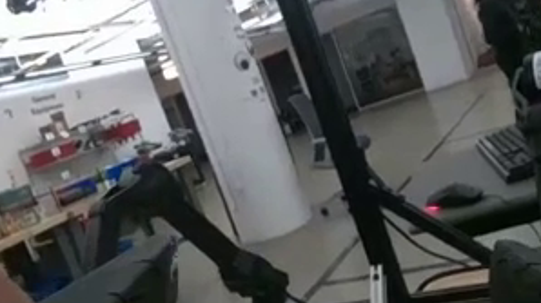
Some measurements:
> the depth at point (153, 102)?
Roughly 5.48 m from the viewpoint.
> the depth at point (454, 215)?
Roughly 1.11 m from the viewpoint.
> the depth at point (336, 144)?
Roughly 0.87 m from the viewpoint.
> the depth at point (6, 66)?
Roughly 5.21 m from the viewpoint.
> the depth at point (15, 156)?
Roughly 5.17 m from the viewpoint.
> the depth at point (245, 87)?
Roughly 4.45 m from the viewpoint.
